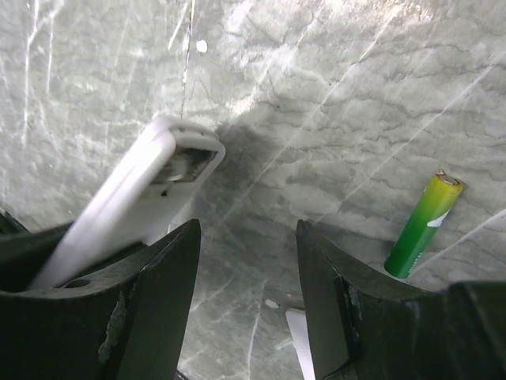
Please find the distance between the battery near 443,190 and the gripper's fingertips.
The Euclidean distance from the gripper fingertips to the battery near 443,190 is 8.3 centimeters.

